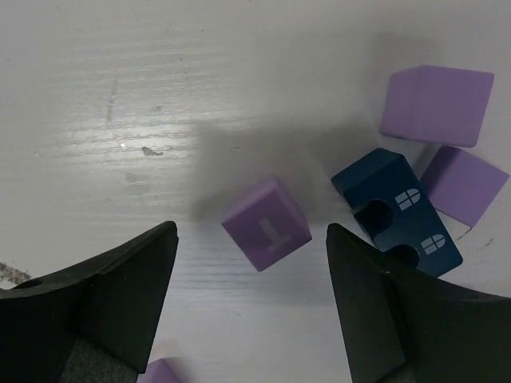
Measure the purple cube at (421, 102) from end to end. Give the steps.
Actual size: about 4.0 cm
Endpoints: (386, 98), (484, 111)
Size in the image = sqrt((484 - 386)^2 + (111 - 98)^2) = 99 px
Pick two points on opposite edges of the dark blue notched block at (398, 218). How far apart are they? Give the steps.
Actual size: about 2.9 cm
Endpoints: (370, 237), (428, 200)
Size in the image = sqrt((428 - 370)^2 + (237 - 200)^2) = 69 px
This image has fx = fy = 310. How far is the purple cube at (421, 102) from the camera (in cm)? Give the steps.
Depth = focal length * actual size / size in the image = 310 * 4.0 / 99 = 12.5 cm
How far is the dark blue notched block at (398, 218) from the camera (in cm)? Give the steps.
Depth = focal length * actual size / size in the image = 310 * 2.9 / 69 = 13.0 cm
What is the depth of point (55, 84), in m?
0.15
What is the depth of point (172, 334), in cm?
18.6
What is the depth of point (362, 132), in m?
0.15
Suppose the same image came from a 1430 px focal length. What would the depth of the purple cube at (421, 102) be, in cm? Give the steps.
Depth = focal length * actual size / size in the image = 1430 * 4.0 / 99 = 57.8 cm
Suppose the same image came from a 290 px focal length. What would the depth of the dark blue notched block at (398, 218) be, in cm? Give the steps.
Depth = focal length * actual size / size in the image = 290 * 2.9 / 69 = 12.2 cm
